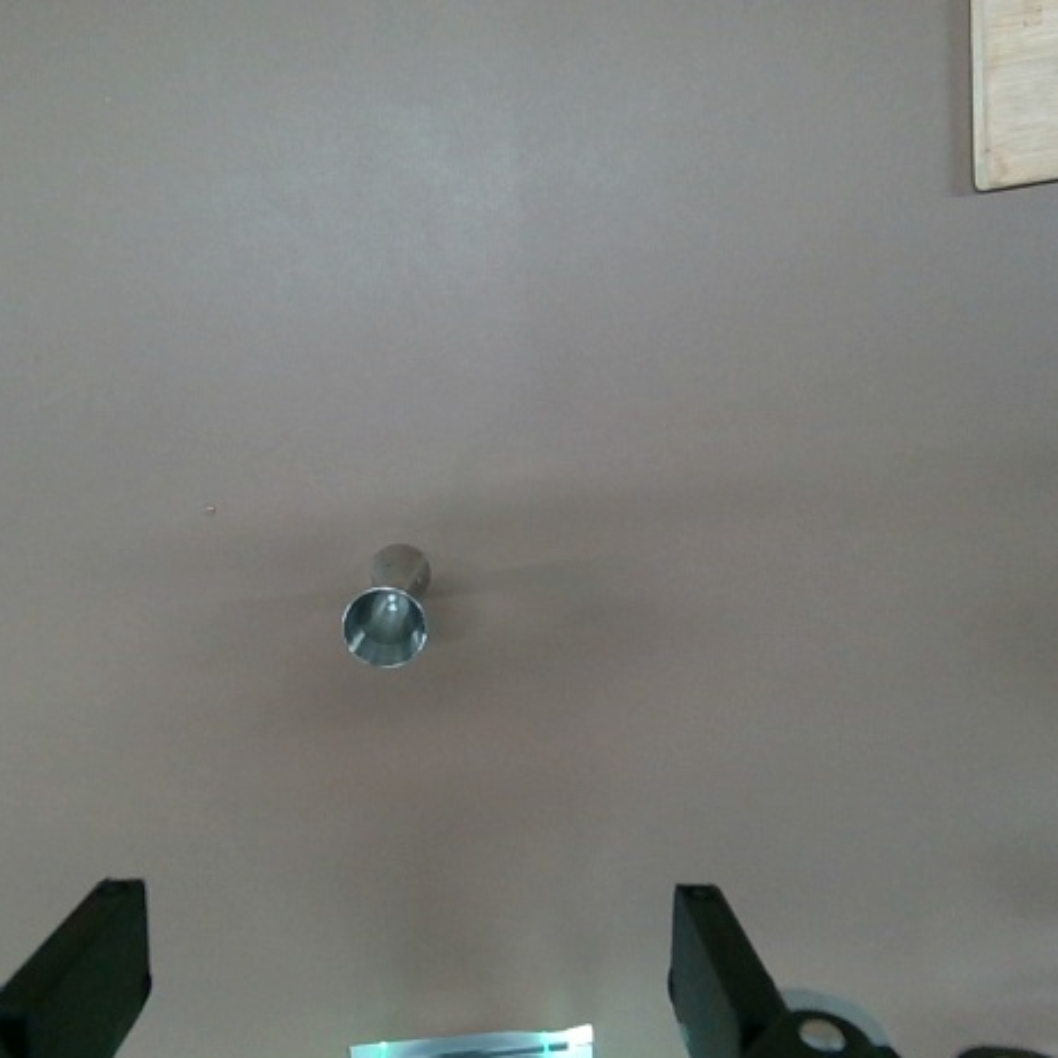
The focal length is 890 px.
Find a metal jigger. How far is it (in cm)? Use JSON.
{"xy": [384, 625], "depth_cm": 53.8}
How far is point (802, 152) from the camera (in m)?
0.541
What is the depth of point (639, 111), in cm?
53.5
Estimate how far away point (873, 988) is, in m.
0.708
